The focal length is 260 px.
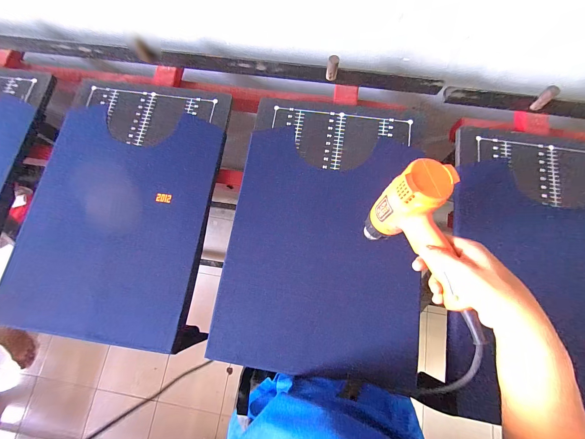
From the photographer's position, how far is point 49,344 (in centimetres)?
147.6

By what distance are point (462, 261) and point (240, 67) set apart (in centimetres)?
64.9

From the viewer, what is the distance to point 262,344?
529mm

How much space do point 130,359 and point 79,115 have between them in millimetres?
1291

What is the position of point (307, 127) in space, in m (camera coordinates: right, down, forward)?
(0.036, -0.220, 0.633)

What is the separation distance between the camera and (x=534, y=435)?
0.275 m

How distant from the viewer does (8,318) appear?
520 millimetres

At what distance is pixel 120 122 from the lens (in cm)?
65.0

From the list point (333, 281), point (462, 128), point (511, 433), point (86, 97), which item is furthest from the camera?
point (86, 97)

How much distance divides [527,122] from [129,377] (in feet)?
6.409

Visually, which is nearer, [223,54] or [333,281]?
[333,281]

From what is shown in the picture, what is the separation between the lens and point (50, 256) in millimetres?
553

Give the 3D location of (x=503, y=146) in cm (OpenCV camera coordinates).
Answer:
(48.7, -16.8, 61.0)

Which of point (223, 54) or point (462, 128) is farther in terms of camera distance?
point (223, 54)

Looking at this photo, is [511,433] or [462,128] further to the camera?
[462,128]

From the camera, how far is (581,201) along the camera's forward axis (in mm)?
596

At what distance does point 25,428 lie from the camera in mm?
1499

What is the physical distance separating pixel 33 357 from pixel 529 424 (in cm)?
214.8

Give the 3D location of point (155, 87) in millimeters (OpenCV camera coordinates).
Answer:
(-348, -335, 674)

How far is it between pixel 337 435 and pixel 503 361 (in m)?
0.203

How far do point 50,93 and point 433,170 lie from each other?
949mm

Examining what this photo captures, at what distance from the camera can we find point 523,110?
646 millimetres

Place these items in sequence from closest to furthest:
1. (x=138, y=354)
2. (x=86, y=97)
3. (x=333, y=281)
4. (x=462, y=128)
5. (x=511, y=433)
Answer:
(x=511, y=433)
(x=333, y=281)
(x=462, y=128)
(x=86, y=97)
(x=138, y=354)
